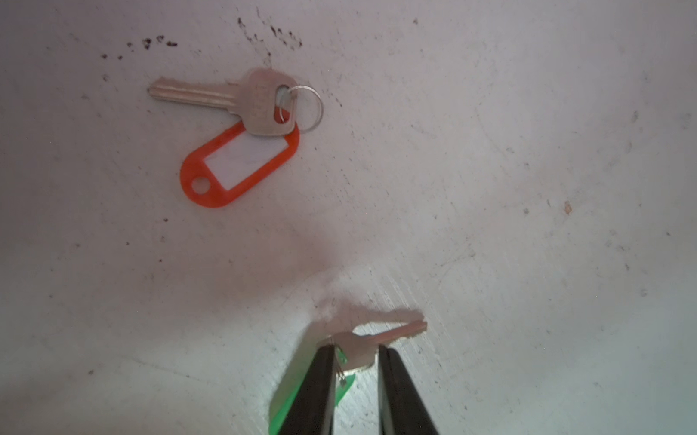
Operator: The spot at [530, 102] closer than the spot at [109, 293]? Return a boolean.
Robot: false
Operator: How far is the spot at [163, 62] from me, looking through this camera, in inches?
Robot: 4.1 inches
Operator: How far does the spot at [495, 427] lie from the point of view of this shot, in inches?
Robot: 6.2 inches
